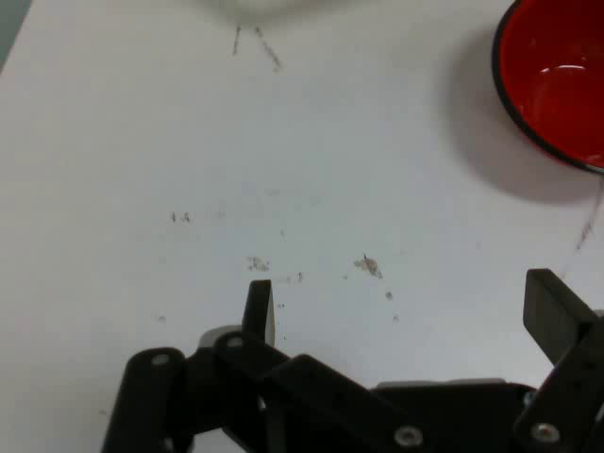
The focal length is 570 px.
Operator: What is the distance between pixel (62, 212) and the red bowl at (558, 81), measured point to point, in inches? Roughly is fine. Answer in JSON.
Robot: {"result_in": 14}
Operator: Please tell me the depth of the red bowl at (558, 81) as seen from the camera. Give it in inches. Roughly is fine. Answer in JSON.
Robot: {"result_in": 16}
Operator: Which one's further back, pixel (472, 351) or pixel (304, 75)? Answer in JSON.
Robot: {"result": "pixel (304, 75)"}
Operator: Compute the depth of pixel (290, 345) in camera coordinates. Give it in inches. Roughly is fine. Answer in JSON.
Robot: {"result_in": 13}
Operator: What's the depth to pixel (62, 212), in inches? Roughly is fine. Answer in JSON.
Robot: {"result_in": 15}
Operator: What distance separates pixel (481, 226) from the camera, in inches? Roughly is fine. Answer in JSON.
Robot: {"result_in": 14}
